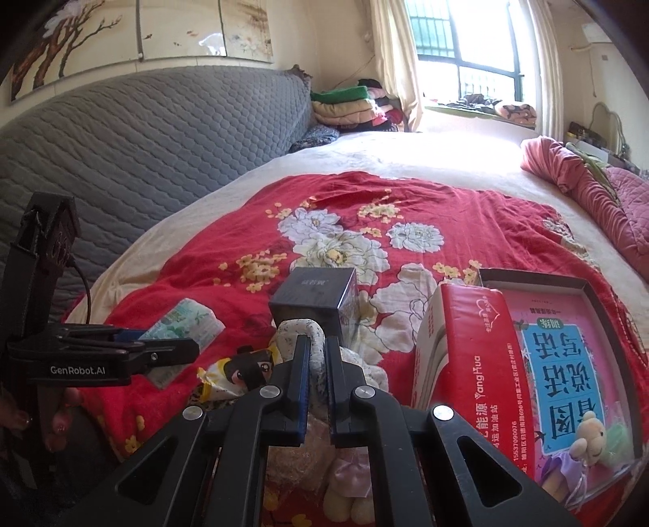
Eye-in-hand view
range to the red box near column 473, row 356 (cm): 13.7
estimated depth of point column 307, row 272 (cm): 28.3
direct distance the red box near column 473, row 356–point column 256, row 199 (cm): 62.1
